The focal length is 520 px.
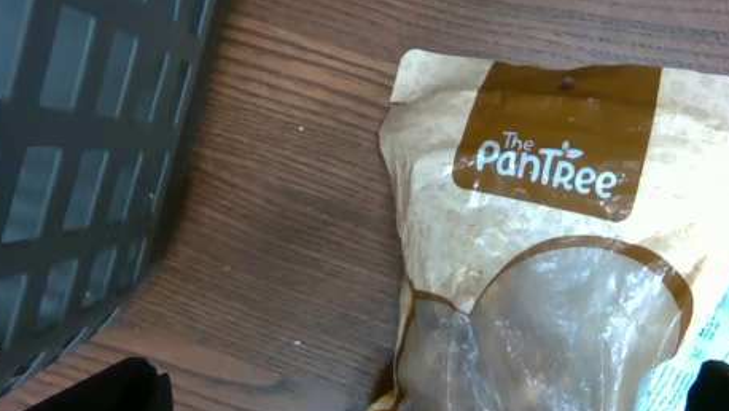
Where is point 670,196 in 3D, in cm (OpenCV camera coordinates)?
(11.1, -0.3, 17.7)

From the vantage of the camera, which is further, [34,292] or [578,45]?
[578,45]

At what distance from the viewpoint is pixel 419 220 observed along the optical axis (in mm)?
210

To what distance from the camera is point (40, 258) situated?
6.05 inches

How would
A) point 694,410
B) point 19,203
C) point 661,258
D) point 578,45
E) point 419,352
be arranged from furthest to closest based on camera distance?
point 578,45 → point 419,352 → point 661,258 → point 19,203 → point 694,410

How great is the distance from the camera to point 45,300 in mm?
162

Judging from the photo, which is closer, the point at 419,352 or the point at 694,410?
the point at 694,410

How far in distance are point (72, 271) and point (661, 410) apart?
0.758 feet

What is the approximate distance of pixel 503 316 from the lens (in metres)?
0.190

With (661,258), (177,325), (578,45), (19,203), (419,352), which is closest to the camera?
(19,203)

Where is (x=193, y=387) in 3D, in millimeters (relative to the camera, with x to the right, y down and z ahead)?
(-87, 94, 273)

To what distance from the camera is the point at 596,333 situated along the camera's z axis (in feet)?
0.593

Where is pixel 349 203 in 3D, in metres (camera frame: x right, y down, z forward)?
(-0.007, -0.001, 0.253)

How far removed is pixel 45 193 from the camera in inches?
5.76

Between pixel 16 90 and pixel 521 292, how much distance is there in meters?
0.164

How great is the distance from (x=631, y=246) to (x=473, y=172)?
0.065 metres

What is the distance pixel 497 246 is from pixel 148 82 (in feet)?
0.452

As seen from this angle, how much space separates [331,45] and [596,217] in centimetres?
14.5

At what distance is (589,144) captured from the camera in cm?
18.9

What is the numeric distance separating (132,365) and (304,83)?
0.185 m

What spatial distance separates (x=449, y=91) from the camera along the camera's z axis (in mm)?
226

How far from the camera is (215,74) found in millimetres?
261

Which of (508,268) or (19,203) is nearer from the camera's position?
(19,203)
